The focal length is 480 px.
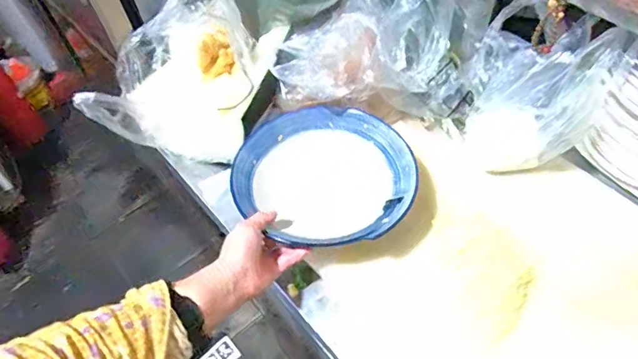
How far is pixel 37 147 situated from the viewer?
1593mm

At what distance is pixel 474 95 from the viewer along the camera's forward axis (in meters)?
0.76

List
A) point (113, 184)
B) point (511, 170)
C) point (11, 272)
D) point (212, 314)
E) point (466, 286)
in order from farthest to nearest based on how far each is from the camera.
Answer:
point (113, 184), point (11, 272), point (511, 170), point (466, 286), point (212, 314)

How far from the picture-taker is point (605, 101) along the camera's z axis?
0.63m

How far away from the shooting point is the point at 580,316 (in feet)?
2.05

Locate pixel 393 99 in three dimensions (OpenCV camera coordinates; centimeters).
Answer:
(11.4, -12.3, 74.7)

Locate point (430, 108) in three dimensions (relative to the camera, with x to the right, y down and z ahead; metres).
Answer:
(0.172, -0.110, 0.748)

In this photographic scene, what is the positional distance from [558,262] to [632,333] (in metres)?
0.12

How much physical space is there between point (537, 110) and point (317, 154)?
1.030 ft

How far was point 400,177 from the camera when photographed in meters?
0.65

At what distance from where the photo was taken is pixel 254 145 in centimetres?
69.3

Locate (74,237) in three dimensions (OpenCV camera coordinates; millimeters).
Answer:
(-831, 198, 1644)

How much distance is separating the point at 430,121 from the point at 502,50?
5.96 inches

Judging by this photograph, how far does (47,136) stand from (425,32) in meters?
1.39

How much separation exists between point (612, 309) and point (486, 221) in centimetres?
19.2

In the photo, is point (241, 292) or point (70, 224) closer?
point (241, 292)

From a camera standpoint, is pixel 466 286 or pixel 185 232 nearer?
pixel 466 286

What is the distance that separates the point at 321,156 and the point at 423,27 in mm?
251

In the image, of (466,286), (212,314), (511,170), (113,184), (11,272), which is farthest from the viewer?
(113,184)

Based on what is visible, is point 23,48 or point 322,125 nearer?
point 322,125

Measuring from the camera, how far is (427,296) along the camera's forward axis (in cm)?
61.8

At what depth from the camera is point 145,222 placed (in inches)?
69.17

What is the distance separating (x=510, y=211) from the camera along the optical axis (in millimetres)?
686
